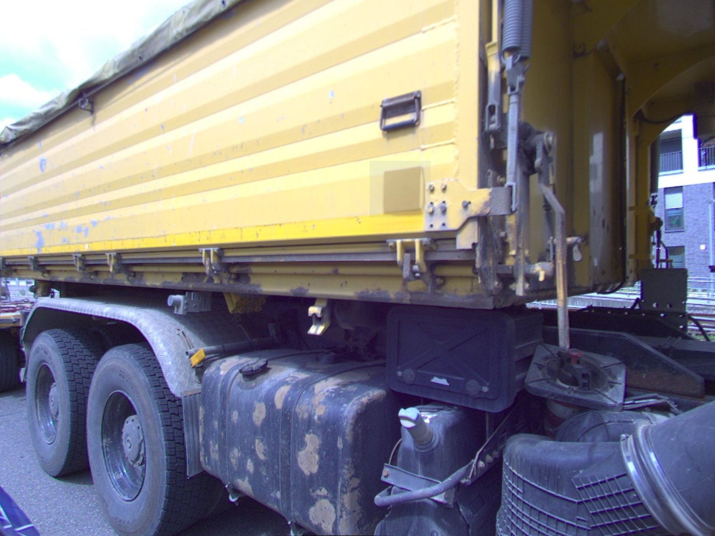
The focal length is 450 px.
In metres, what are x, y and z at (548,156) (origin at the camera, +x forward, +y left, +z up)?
(1.10, -0.46, 0.26)

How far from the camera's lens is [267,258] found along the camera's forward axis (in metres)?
1.54

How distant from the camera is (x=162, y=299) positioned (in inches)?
114

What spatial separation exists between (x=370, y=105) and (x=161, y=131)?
998 millimetres

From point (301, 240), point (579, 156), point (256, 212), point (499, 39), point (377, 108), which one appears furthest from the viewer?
point (256, 212)

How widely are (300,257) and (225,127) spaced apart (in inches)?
21.0

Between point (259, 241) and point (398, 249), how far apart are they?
1.74 ft

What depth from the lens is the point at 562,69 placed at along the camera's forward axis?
1.26 m

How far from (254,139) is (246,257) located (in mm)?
582

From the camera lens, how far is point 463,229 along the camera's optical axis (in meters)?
1.13

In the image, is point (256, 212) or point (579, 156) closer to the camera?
point (579, 156)

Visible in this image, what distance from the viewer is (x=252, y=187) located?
1.91 meters

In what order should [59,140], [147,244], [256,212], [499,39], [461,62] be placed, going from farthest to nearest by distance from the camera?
[59,140] > [147,244] > [256,212] > [461,62] > [499,39]

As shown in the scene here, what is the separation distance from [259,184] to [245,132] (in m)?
0.33

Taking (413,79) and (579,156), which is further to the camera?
(579,156)

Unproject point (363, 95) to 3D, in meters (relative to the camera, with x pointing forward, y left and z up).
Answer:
(1.35, -0.02, 0.51)

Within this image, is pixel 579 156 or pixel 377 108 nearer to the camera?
pixel 579 156

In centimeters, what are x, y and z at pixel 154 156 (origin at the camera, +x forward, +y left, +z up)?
(190, 88, 47)

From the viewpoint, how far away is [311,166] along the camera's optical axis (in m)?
1.81

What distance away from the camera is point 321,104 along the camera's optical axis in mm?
1416

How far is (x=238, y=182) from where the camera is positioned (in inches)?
75.0

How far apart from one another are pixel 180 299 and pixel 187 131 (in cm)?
143

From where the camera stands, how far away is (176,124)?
1.64m
